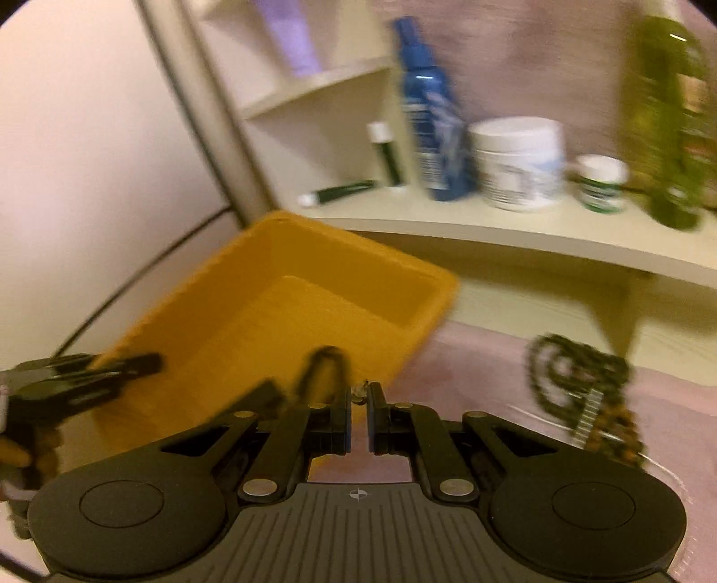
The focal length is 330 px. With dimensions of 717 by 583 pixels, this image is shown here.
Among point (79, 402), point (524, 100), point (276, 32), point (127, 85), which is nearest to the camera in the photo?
point (79, 402)

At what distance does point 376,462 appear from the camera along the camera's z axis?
0.694 feet

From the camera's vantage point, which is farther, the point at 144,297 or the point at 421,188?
the point at 144,297

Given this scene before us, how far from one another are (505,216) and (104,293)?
51.3cm

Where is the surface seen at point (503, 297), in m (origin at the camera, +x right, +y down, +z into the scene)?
(0.136, -0.010, 0.297)

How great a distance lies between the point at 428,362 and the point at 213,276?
211 mm

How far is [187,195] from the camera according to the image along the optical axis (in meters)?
0.461

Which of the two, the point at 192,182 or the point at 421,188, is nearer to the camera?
the point at 421,188

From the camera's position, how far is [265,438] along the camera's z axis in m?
0.080

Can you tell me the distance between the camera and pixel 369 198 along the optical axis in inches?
12.64

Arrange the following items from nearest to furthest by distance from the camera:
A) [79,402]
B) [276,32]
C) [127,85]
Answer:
1. [79,402]
2. [276,32]
3. [127,85]

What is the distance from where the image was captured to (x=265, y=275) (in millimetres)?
346

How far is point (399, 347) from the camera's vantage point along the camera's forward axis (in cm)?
21.8

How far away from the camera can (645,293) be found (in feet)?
0.516

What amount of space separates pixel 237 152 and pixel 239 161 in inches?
0.59

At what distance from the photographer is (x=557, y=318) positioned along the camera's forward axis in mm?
253

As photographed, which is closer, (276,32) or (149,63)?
(276,32)

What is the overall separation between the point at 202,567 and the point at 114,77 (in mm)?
577

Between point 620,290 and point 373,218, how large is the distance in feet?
0.802

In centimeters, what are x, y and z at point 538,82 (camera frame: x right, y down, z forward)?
(13.1, -16.3, 17.7)

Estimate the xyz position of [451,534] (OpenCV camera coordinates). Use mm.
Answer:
(15, 36, 44)

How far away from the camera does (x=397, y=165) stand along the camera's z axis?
0.952ft

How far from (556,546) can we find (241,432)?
0.235 ft
